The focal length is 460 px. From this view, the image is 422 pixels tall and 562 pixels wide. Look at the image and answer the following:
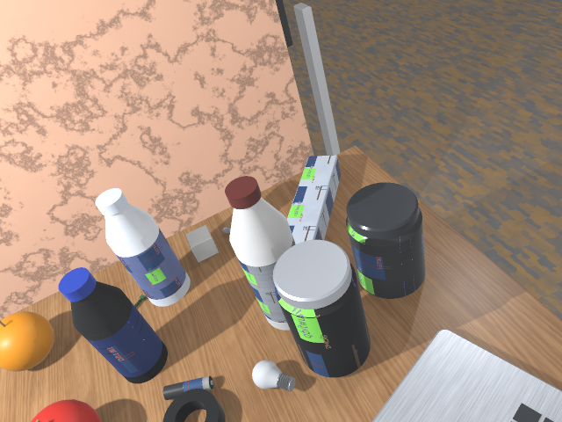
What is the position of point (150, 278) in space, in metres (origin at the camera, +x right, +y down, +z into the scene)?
(-0.153, 0.079, 0.537)

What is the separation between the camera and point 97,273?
65.0cm

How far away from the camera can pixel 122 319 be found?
447 millimetres

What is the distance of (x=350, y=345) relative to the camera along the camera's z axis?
416 millimetres

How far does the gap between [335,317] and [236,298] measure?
0.201m

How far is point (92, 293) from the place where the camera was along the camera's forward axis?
1.405 feet

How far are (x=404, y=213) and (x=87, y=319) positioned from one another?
1.035 feet

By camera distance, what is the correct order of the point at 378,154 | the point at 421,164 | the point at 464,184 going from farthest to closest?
1. the point at 378,154
2. the point at 421,164
3. the point at 464,184

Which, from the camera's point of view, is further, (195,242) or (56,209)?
(56,209)

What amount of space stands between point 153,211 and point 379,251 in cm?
58.8

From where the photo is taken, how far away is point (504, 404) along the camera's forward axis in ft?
1.263

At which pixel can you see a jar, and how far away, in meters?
(323, 307), 0.375 meters

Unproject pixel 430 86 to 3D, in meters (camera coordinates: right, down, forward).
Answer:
(0.699, -0.580, 2.133)

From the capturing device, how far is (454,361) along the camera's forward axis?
0.422 metres

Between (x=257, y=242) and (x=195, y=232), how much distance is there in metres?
0.221

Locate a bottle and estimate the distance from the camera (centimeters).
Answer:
(258, 243), 41.6 centimeters

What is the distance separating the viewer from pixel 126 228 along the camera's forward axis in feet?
1.625

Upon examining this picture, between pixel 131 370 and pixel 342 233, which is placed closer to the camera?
pixel 131 370

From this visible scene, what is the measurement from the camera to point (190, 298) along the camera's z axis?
57.3 centimetres
